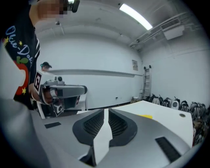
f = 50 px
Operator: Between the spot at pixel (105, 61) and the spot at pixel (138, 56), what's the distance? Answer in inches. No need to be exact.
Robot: Just about 88 in.
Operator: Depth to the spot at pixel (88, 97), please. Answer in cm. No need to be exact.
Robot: Looks like 165 cm.
